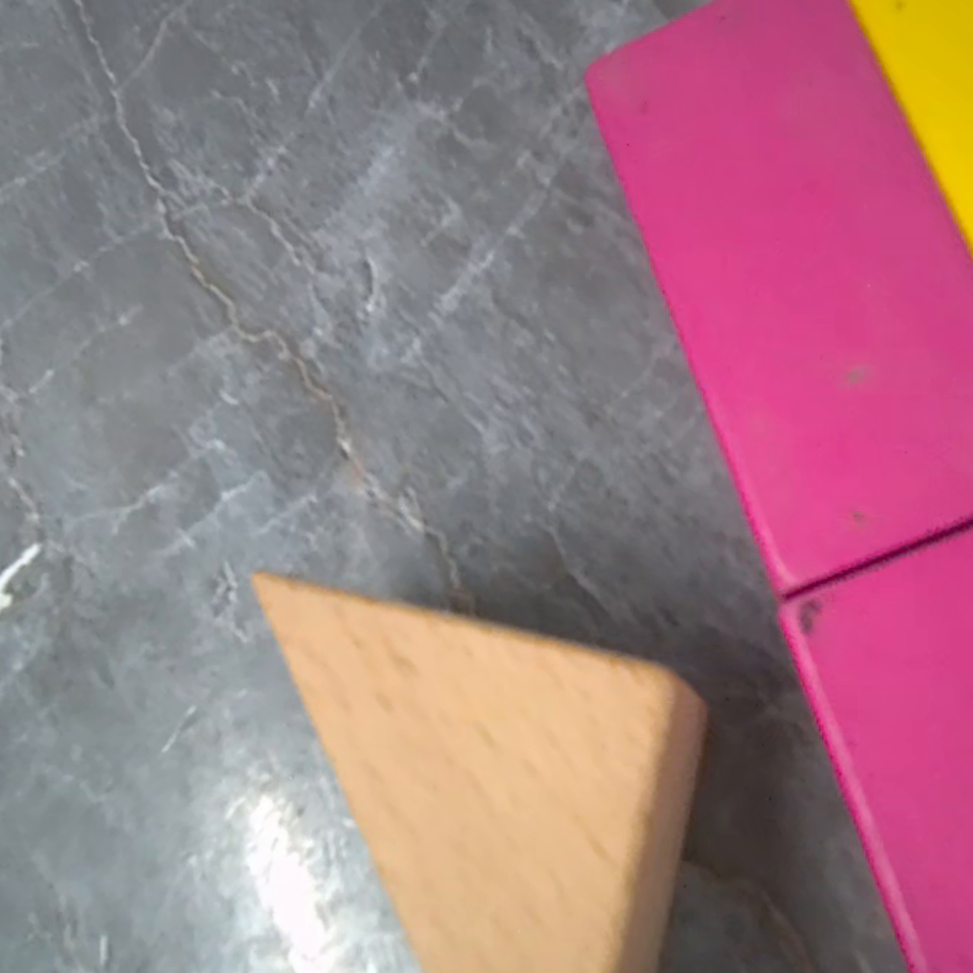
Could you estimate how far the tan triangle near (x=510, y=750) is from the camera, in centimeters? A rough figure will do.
Around 8 centimeters
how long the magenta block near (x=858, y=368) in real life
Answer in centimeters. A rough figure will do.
Around 6 centimeters
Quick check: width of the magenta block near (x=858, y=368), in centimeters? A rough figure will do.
Around 3 centimeters
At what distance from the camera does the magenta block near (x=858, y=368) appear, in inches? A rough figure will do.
Around 4 inches
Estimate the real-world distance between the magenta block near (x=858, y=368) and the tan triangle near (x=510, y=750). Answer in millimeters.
Around 48 millimeters
